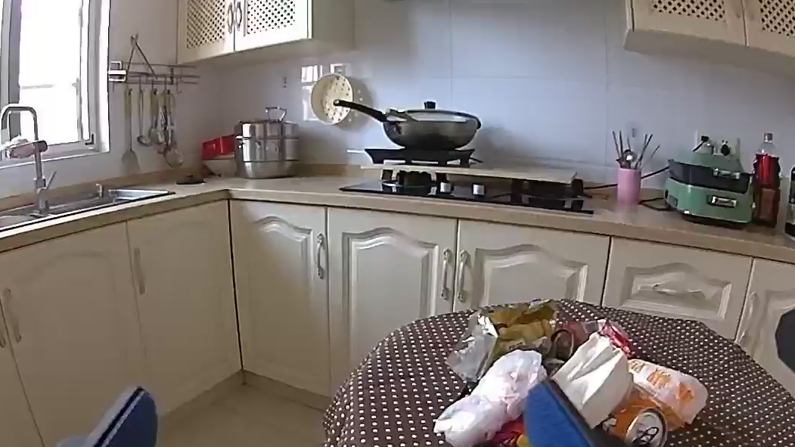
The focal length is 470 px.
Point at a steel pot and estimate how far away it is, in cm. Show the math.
Location: (268, 147)
Endpoints: (234, 145), (299, 140)
Size in pixels = √((299 − 234)² + (145 − 140)²) = 65 px
Physical size ≈ 27.3 cm
Depth = focal length × physical size / size in pixels = 470 × 27.3 / 65 = 197.4 cm
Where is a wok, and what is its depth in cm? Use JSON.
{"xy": [430, 127], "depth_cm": 141.0}
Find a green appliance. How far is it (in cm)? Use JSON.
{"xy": [710, 195], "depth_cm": 93.1}
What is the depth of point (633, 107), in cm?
133.7
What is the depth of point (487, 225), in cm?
117.0
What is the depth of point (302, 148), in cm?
206.3
